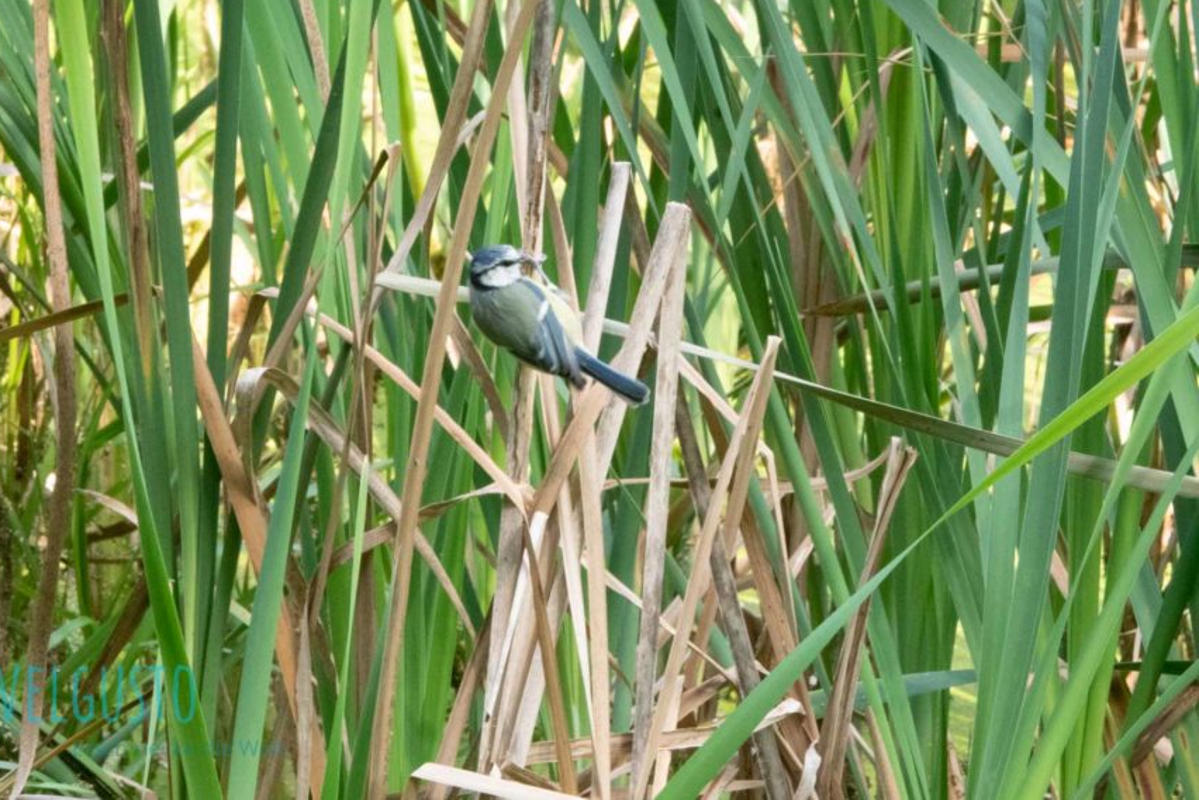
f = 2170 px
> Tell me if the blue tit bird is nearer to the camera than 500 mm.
No
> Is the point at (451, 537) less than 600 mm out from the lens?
No
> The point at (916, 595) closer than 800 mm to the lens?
No
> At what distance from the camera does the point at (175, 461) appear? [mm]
~1187 mm
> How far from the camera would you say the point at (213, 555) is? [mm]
~1183 mm
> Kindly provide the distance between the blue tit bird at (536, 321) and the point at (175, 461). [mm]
~235 mm
